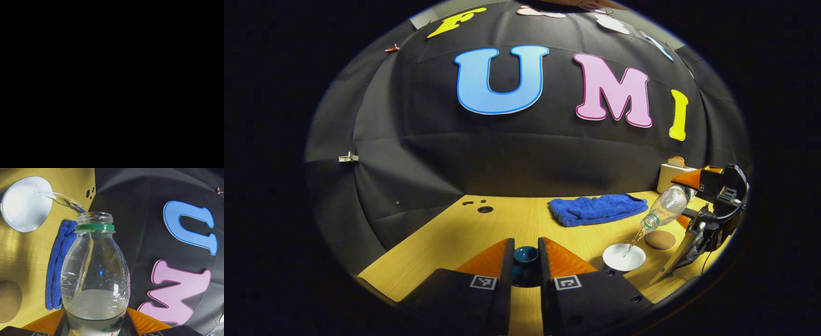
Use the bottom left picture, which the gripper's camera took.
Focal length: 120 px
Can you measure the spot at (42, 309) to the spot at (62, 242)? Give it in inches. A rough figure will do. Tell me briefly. Roughly 9 inches.
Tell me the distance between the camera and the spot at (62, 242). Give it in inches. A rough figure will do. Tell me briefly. It's 11 inches away.
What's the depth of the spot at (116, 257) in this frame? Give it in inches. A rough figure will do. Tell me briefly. 4 inches from the camera.
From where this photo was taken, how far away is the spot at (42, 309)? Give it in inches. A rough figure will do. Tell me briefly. I'd say 11 inches.
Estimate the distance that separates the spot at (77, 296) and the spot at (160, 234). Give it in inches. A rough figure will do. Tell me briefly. Best guess: 17 inches.
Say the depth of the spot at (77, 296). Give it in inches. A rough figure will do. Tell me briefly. Looks like 3 inches.
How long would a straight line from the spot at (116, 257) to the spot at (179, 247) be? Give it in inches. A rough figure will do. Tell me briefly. roughly 16 inches
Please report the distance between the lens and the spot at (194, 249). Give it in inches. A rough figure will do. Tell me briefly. 16 inches from the camera.
